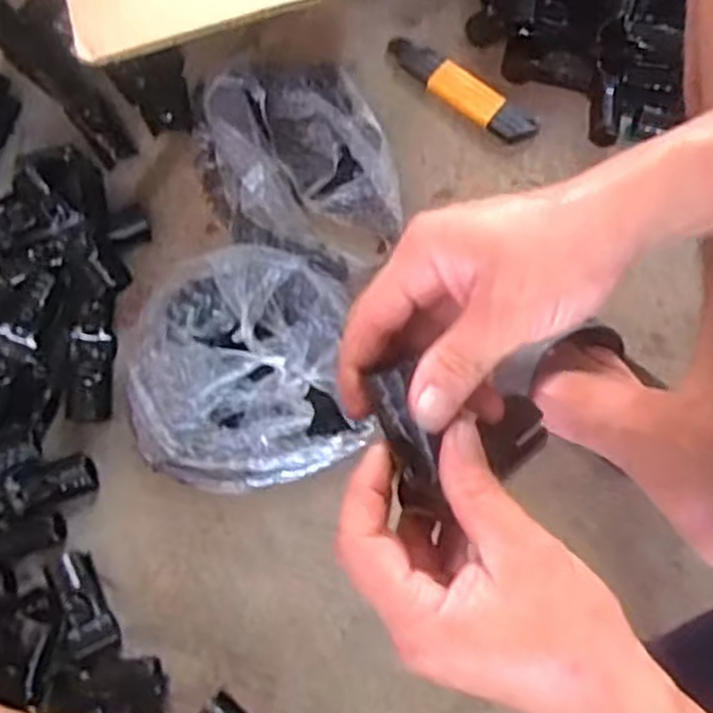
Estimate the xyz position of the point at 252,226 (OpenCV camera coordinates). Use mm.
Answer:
(-91, -114, 700)

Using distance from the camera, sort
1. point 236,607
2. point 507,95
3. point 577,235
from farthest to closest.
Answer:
point 507,95 > point 236,607 > point 577,235

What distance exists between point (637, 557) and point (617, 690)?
35.2 centimetres

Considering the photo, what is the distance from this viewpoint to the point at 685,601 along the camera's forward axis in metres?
0.622

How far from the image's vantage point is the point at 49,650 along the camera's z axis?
0.628 m

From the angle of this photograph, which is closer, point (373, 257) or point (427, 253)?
point (427, 253)

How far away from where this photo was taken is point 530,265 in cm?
33.1

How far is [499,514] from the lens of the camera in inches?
13.06

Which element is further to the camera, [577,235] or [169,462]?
[169,462]

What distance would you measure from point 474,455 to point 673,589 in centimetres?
37.2

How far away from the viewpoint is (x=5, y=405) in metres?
0.652

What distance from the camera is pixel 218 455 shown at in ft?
2.067

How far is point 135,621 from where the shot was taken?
0.640 m

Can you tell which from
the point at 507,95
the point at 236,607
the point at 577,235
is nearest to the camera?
the point at 577,235

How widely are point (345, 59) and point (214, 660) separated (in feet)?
1.802

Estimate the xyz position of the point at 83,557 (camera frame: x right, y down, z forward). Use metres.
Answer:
(-0.221, 0.163, 0.649)

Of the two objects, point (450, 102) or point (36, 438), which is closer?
point (36, 438)

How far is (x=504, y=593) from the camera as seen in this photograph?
0.315 meters

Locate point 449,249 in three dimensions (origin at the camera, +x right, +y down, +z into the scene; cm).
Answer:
(4.1, -4.7, 34.4)

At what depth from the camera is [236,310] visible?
0.641m

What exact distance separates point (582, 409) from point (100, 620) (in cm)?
40.5

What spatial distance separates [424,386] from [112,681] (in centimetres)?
42.1

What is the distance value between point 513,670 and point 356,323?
163 mm
